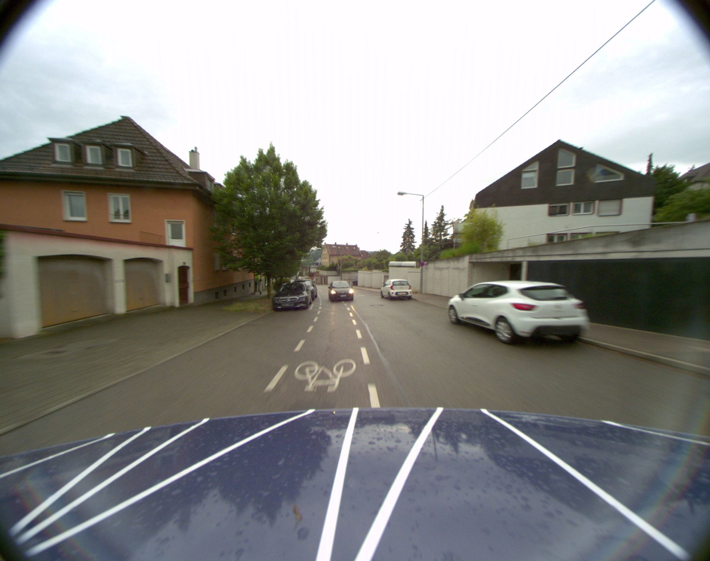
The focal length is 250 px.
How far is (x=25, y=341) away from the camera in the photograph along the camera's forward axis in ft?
20.9

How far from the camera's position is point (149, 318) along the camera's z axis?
999cm

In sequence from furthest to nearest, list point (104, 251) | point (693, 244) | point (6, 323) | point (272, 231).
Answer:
point (272, 231)
point (104, 251)
point (6, 323)
point (693, 244)

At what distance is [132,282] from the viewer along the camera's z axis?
33.6 feet

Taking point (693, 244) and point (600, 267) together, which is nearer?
point (693, 244)

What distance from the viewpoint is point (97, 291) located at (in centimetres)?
864

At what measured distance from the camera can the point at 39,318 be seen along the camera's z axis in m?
6.91

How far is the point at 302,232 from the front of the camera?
15.8 meters

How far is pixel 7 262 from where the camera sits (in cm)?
606

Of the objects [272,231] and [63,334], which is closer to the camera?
[63,334]

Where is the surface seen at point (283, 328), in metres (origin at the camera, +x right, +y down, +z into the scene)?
(-2.63, 1.63, 8.99)

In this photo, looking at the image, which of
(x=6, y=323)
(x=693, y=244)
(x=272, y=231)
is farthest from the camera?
(x=272, y=231)

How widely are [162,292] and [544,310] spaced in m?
14.7

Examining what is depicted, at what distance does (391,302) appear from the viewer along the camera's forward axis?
17.3 m

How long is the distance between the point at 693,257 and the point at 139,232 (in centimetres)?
2075

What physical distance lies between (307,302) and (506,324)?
9.83m

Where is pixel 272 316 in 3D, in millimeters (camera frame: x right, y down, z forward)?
(-4029, 1597, 11929)

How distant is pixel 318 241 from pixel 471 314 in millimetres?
12168

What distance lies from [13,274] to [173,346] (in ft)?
13.5

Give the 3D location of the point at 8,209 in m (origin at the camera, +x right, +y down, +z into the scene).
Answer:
(-17.12, -3.64, 12.29)

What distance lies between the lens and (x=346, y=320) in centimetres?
1018

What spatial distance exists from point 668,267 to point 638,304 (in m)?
1.12

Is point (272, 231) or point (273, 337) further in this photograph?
point (272, 231)
